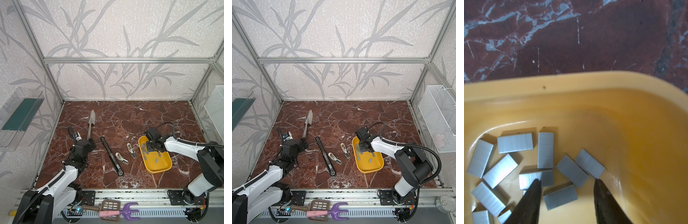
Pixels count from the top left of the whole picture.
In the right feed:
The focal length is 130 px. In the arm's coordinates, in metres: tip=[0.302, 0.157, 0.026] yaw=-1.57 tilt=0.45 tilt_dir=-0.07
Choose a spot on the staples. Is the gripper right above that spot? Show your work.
Staples: pixel (515, 142)
Where the gripper would land: (564, 178)
Error right in the picture ≈ -0.039 m
Error up in the picture ≈ 0.028 m
Picture right, in the arm's axes = (cos(yaw), sin(yaw)) = (cos(-1.57), sin(-1.57)) = (0.001, -1.000)
Picture up, in the arm's axes = (-sin(yaw), cos(yaw)) = (1.000, 0.001)
Move = error right × picture right + error up × picture up = -0.039 × (0.001, -1.000) + 0.028 × (1.000, 0.001) = (0.028, 0.039) m
Goal = tip + move = (0.302, 0.157) + (0.028, 0.039) = (0.330, 0.196) m
Distance to move = √(0.028² + 0.039²) = 0.048 m
Lined up (within 0.02 m)? 0.048 ≥ 0.02, so no
